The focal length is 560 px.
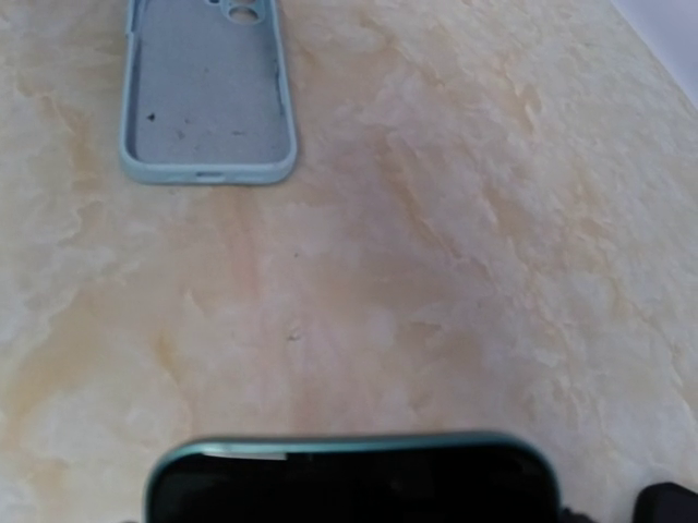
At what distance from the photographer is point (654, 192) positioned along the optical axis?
33.5 centimetres

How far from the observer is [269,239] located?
22.8 centimetres

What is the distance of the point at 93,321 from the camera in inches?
7.38

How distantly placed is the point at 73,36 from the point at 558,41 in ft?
1.097

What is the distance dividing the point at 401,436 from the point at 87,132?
0.595ft

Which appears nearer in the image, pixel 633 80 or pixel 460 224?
pixel 460 224

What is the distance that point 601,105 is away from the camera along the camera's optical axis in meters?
0.365

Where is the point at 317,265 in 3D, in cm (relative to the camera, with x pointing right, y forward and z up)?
(-1.1, 22.8, -0.1)

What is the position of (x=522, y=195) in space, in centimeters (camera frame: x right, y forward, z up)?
(9.6, 28.9, 3.5)

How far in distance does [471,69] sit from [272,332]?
221 mm

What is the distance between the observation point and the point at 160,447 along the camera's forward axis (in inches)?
6.88

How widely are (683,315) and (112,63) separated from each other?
0.332m

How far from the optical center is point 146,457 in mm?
172

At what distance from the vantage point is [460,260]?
25.3cm

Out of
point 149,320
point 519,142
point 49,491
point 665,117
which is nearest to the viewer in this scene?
point 49,491

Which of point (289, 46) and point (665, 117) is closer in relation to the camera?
point (289, 46)

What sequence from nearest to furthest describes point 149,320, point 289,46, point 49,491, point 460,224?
point 49,491
point 149,320
point 460,224
point 289,46

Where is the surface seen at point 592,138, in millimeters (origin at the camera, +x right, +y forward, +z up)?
(162, 340, 80)

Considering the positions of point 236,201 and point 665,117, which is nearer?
point 236,201

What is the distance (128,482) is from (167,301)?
67mm

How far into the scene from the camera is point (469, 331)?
23.6cm

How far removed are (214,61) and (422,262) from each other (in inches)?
5.68

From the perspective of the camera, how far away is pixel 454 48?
33.9 centimetres
